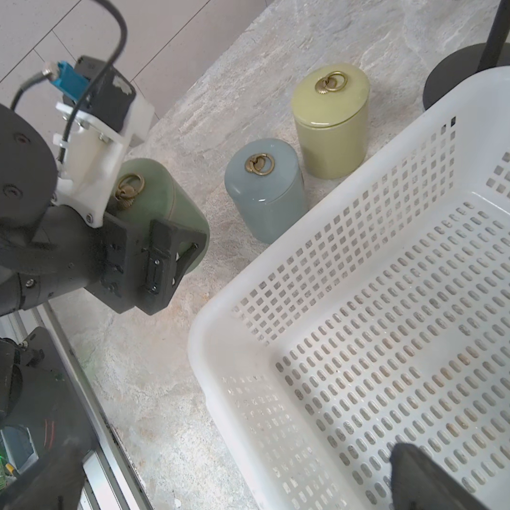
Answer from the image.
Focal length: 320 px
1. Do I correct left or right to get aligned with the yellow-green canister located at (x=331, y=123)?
right
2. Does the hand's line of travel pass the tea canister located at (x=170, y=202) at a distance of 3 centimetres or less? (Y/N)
N
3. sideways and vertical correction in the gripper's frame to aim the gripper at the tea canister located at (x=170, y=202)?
left 5.2 centimetres, up 2.0 centimetres
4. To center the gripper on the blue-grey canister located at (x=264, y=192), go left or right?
right
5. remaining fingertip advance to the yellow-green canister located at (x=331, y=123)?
~28.7 centimetres
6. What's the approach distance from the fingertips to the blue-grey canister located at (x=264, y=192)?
~25.3 centimetres
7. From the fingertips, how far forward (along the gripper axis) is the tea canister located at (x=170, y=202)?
~17.9 centimetres
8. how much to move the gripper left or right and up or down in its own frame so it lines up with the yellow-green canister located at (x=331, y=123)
right 9.3 centimetres, up 6.6 centimetres
